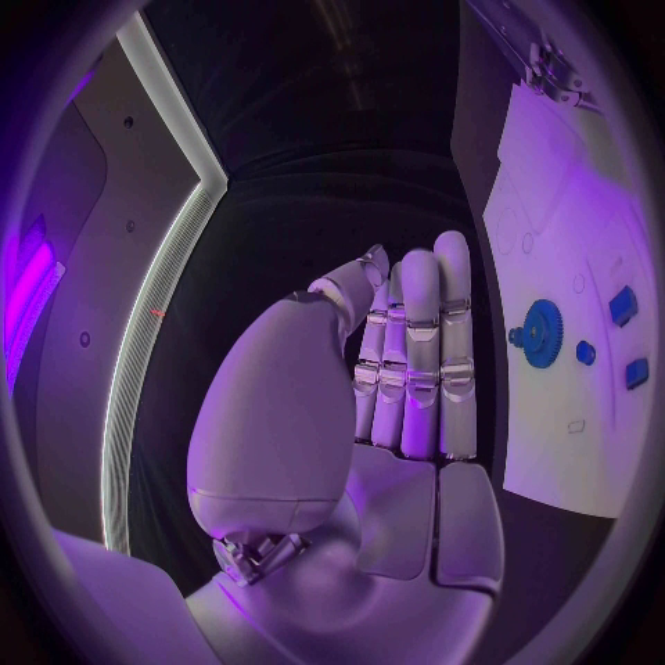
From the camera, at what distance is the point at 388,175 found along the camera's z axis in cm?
71.9

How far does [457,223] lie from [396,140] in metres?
0.514

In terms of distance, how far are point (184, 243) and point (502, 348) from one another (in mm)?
1690

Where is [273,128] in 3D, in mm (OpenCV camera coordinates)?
(-411, -1094, 930)

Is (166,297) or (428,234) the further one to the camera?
(166,297)

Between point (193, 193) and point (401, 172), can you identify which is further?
point (193, 193)

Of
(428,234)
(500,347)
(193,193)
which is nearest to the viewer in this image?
(500,347)

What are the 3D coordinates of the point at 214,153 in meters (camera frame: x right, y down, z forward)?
(-1.102, -1.310, 1.196)

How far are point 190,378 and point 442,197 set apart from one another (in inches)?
49.59

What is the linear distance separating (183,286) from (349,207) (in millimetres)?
1078

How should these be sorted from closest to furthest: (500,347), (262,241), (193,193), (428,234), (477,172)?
(500,347)
(477,172)
(428,234)
(262,241)
(193,193)

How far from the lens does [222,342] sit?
0.719m

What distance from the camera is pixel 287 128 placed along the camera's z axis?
0.906 meters

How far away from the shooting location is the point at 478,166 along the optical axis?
10.90 inches

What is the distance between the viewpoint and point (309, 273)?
2.240ft

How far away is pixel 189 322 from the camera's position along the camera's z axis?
0.825m

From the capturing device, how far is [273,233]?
0.835 metres

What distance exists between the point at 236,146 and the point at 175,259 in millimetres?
873

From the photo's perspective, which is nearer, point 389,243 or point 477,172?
point 477,172

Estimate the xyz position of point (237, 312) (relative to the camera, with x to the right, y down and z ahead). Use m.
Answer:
(-0.420, -0.070, 0.745)

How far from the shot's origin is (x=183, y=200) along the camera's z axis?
1.024m

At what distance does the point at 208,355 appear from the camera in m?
0.721

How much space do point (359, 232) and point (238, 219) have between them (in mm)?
817
